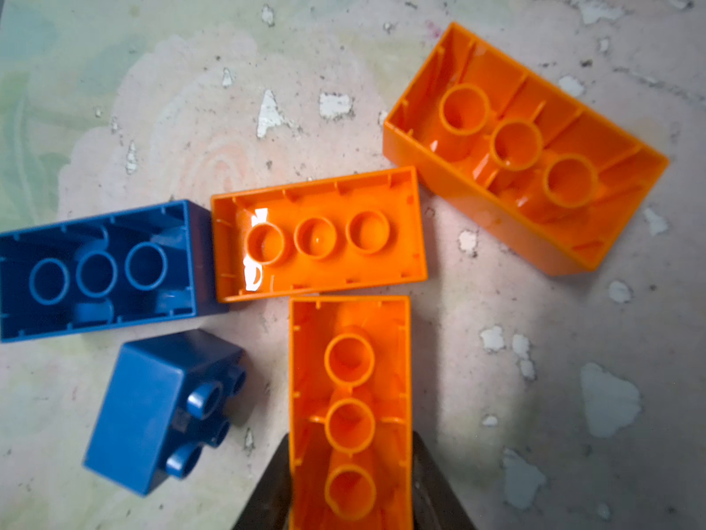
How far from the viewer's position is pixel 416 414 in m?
0.10

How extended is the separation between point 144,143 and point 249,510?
11.9 centimetres

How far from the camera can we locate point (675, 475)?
0.09m

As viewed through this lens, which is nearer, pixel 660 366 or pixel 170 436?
pixel 170 436

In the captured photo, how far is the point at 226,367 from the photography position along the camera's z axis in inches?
3.57

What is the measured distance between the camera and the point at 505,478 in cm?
9.3

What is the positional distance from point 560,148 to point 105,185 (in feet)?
0.51

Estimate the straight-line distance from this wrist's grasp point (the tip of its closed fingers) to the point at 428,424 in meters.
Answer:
0.03

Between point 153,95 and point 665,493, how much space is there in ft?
0.69

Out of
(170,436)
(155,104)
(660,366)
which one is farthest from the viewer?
(155,104)

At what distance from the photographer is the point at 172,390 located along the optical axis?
0.236 feet

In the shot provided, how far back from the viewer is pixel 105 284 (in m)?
0.09

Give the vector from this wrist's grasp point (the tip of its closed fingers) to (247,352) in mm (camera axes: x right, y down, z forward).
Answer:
(-33, -25, 10)

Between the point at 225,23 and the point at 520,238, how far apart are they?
0.12 meters

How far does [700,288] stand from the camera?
0.09 metres

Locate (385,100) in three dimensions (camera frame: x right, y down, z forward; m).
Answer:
(0.011, -0.053, 0.106)

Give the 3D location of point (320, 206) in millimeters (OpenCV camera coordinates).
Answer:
(-11, -18, 98)

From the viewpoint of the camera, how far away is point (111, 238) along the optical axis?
90 millimetres

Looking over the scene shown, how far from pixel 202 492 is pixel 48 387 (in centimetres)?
6.9

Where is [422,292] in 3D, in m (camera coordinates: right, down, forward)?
(0.023, 0.009, 0.100)

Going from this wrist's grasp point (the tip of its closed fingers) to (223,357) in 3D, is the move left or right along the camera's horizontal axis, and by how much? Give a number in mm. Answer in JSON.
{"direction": "left", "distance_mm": 36}

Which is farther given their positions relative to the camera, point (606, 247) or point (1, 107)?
point (1, 107)

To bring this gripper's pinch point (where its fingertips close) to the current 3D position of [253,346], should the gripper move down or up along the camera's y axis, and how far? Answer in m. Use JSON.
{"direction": "up", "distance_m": 0.027}

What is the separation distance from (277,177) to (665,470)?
0.15 meters

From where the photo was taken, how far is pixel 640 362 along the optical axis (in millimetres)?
93

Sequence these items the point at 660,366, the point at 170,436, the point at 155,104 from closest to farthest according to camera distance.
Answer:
the point at 170,436 → the point at 660,366 → the point at 155,104

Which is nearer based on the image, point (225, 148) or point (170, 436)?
point (170, 436)
